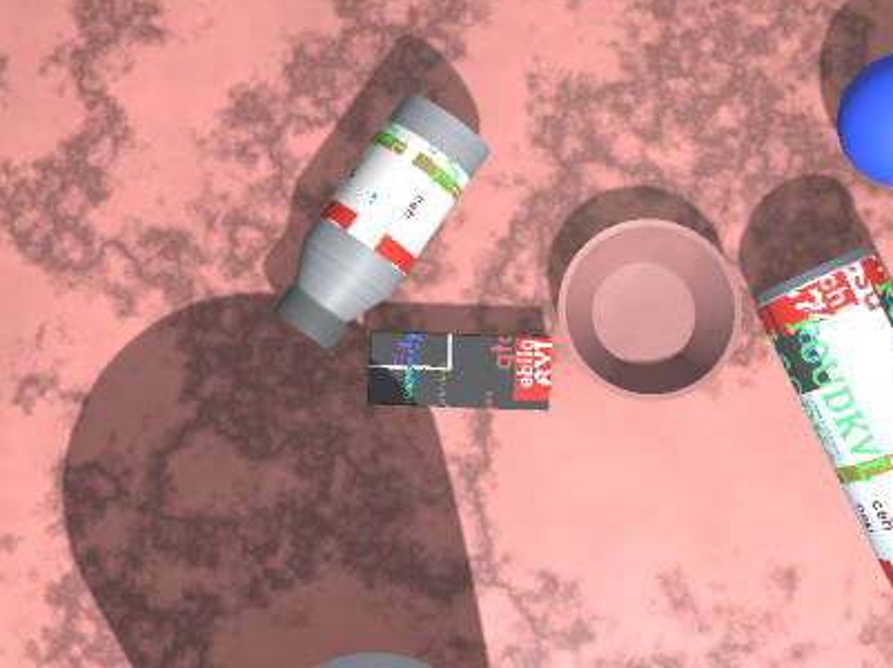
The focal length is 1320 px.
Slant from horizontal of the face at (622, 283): 1°
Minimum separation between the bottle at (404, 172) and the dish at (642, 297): 5.4 cm
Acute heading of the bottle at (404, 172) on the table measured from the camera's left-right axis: 55°
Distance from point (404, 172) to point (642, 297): 11.9 cm
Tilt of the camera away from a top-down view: 4°
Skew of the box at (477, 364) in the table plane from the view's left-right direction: 2°
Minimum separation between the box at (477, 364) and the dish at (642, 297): 0.5 cm
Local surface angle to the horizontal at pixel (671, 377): 55°
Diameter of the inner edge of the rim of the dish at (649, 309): 7.0 cm
